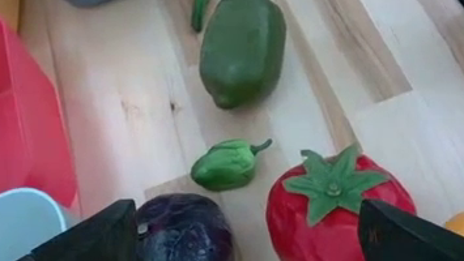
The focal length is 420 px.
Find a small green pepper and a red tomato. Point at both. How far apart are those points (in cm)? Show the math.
Small green pepper: at (230, 163), depth ≈ 24.2 cm
Red tomato: at (330, 222), depth ≈ 17.9 cm
Gap across the image ≈ 4.5 cm
Depth gap = 24.2 − 17.9 = 6.3 cm
Distance = √(gap across the image² + depth gap²) = √(4.5² + 6.3²) = 7.7 cm
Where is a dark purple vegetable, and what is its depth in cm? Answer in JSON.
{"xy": [181, 253], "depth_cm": 19.3}
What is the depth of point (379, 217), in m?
0.095
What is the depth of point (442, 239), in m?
0.081
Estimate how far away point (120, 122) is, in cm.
29.0
